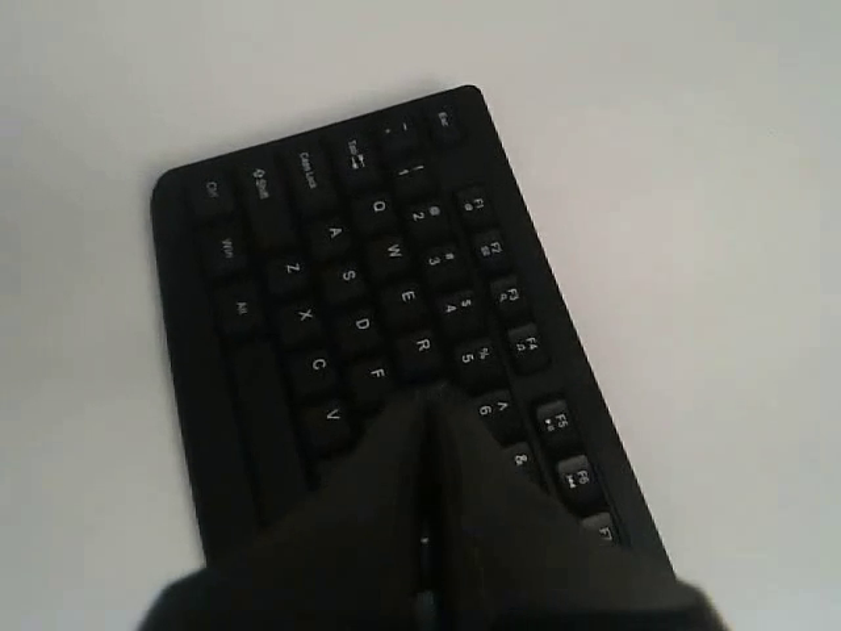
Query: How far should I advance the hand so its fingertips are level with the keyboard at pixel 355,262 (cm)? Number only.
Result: 12.9
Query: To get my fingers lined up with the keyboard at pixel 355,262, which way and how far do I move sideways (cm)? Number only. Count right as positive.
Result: -2.4
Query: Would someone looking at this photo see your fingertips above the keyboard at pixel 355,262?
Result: no
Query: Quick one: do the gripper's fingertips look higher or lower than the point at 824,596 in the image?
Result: higher
